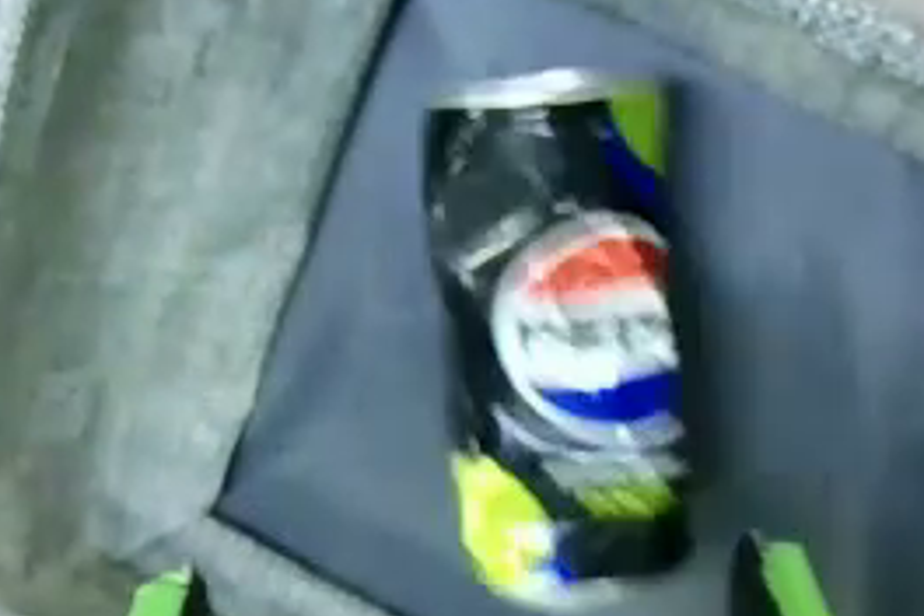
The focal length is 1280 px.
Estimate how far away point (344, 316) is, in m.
0.321
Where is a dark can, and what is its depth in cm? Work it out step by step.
Position in the image: (544, 166)
Opposite edges: (540, 75), (572, 603)
Span in the image = sqrt((572 - 540)**2 + (603 - 75)**2) = 529 px
Actual span ~ 11.2 cm
Depth = focal length * actual span / span in the image = 1280 * 11.2 / 529 = 27.1 cm
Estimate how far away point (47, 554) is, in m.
0.320
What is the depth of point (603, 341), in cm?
25.6
